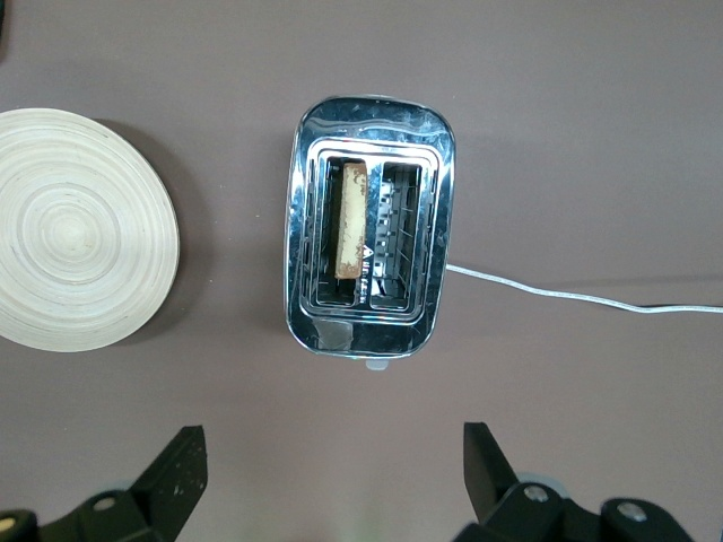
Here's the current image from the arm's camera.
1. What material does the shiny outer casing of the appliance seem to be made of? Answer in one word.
Metal
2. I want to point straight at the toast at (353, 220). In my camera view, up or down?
Up.
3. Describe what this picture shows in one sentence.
A top-down view of a shiny two-slot toaster with a slice of bread in its left slot, beside a round cream-coloured plate or mat on a grey-brown surface, with two black gripper fingers at the bottom edge.
